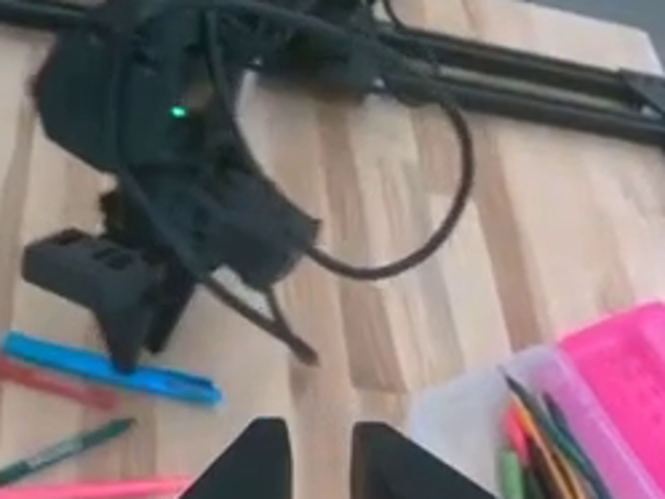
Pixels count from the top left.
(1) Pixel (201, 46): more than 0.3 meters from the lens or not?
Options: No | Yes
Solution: Yes
